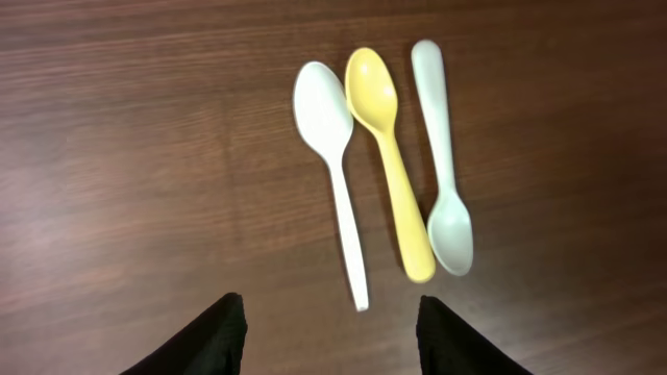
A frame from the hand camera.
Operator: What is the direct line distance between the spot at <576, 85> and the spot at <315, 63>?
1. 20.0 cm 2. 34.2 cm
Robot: 1.
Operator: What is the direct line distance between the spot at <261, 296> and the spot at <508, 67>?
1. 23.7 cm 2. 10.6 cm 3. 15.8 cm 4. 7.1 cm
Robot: 1.
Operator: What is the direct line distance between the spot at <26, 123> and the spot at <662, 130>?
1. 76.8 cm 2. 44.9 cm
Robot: 2.
